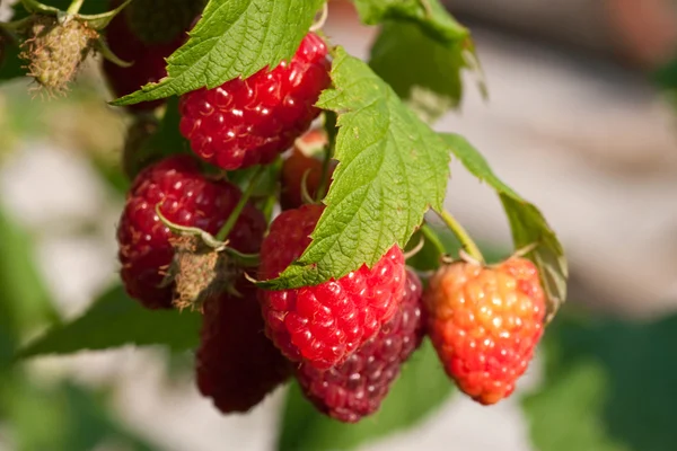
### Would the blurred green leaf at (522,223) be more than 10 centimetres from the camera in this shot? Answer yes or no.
Yes.

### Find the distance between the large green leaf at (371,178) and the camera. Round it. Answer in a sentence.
The large green leaf at (371,178) sits 21 centimetres from the camera.

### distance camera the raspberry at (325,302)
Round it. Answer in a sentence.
From the lens, the raspberry at (325,302) is about 21 centimetres away.

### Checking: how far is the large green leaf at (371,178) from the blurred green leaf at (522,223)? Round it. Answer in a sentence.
distance from the large green leaf at (371,178) to the blurred green leaf at (522,223) is roughly 4 centimetres

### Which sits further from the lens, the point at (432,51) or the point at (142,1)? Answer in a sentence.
Between the point at (142,1) and the point at (432,51), the one lying at greater depth is the point at (432,51).

